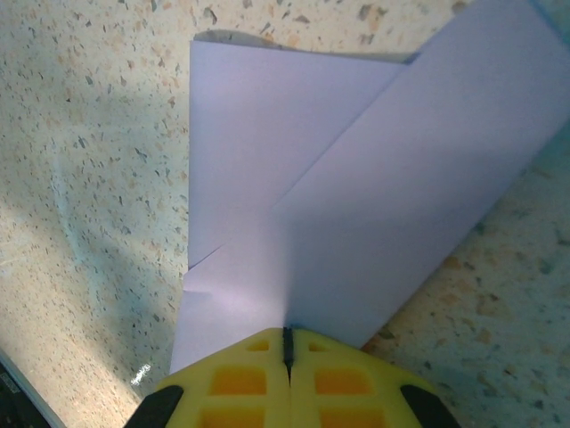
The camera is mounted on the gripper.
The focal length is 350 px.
**The lavender paper near (356, 205) and the spot at pixel (16, 57): how much farther off is the second one in centimeters?**
7.8

**Which is farther from the spot the photo was taken from, the spot at pixel (79, 309) or the spot at pixel (254, 388)?**
spot at pixel (79, 309)

**Range to the spot at pixel (206, 194) in centimeters?**
9.6

**Find the difference in distance from the camera, the spot at pixel (317, 231) versus the spot at pixel (550, 329). (in centimeters)**
2.1

**What's the distance to the spot at pixel (394, 370) from the camera position in centimeters?**
6.8

**What is the distance between the spot at pixel (254, 388) and the spot at pixel (16, 57), measured point to point in centimeters?**
16.8

**Please compute the straight-line distance between the lavender paper near (356, 205) and the spot at pixel (317, 231). (in centimeters)**
1.2

